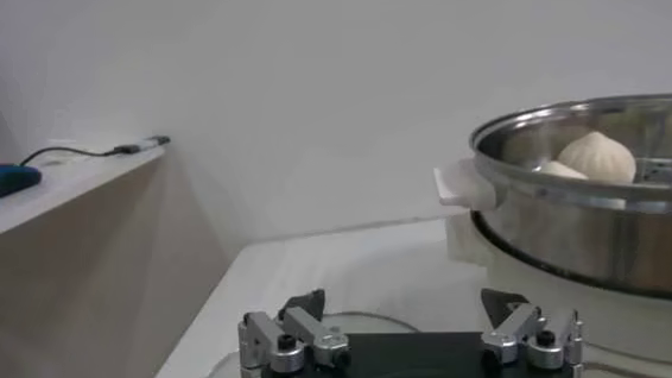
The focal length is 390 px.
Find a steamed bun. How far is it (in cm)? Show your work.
Location: (597, 156)
Opposite edges: (570, 143), (633, 175)
Apparent size = √((633 − 570)² + (175 − 143)²) = 71 px
Real size ≈ 6.8 cm
Distance from the camera = focal length × real size / apparent size = 390 × 6.8 / 71 = 37.4 cm
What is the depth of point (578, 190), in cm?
23.6
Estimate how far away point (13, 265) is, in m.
0.747
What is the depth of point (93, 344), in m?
0.821
